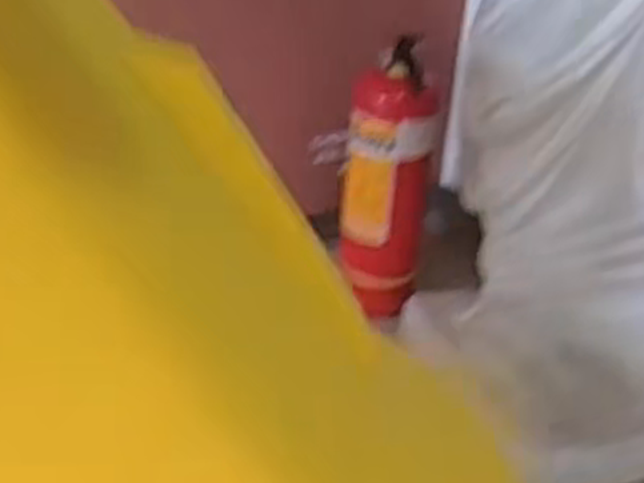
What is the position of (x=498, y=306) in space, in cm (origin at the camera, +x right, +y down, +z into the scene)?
(23.3, 8.6, 138.3)

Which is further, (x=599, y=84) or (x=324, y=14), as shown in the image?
(x=324, y=14)

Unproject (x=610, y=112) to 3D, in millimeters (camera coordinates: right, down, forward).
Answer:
(330, -148, 1191)

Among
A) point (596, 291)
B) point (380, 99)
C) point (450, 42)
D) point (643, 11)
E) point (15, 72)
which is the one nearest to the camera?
point (15, 72)

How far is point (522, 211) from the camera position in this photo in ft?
4.306

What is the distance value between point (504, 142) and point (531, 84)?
92 millimetres

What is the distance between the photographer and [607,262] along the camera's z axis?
1.262 meters

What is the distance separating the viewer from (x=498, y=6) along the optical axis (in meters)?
1.210

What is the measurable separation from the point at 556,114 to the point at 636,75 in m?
0.107

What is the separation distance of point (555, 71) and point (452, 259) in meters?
0.697

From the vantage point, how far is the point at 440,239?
186.1cm

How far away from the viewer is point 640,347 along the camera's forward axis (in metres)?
1.273

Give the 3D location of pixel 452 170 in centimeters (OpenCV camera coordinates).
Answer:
(22.8, -12.5, 182.7)

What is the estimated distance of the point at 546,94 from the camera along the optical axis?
1222 millimetres

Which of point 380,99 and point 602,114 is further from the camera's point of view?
point 380,99

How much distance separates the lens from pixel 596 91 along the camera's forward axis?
1189 millimetres

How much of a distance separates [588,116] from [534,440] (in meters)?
0.420

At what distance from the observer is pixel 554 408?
4.331 ft

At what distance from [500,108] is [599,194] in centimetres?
15.9

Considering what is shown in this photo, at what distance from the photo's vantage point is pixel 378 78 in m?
1.502

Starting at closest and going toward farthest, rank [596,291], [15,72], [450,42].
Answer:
1. [15,72]
2. [596,291]
3. [450,42]

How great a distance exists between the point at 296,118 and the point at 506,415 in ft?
2.127

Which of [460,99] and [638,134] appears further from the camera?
[460,99]
